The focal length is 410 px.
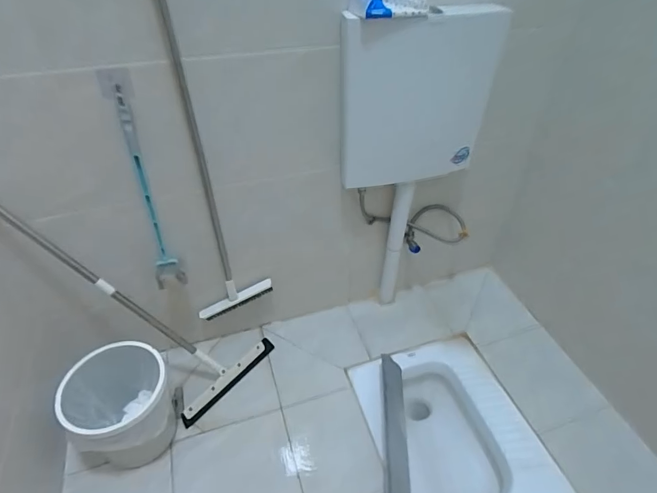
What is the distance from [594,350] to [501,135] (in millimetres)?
675

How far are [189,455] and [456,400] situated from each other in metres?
0.749

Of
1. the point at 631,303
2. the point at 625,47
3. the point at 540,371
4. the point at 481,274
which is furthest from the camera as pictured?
the point at 481,274

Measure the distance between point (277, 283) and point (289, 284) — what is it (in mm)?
38

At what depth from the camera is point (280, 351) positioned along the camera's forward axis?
129.5cm

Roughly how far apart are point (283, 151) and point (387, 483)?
0.839 metres

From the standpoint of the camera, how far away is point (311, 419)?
45.66 inches

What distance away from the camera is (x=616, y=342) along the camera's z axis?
1118 millimetres

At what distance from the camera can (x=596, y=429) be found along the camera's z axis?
107.8 centimetres

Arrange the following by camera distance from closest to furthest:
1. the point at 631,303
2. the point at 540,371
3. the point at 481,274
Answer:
the point at 631,303 < the point at 540,371 < the point at 481,274

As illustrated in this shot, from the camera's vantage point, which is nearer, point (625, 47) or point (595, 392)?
point (625, 47)

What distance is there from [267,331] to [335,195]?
0.529 meters

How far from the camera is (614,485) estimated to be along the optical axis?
983 millimetres

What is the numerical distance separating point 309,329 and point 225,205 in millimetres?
508

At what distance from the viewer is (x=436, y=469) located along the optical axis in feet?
3.632

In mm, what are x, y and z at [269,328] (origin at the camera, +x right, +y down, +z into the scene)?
(-189, 263, 1339)

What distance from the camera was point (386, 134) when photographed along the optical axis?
3.110ft

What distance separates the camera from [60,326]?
1.053 m

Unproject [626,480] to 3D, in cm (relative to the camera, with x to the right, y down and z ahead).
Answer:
(73.1, 57.3, 98.8)

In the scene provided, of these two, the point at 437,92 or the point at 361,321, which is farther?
the point at 361,321

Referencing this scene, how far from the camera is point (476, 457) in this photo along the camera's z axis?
1.095 meters

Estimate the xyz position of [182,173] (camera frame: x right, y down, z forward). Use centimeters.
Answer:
(-32.5, -16.3, 93.6)

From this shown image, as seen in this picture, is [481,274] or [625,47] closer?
[625,47]
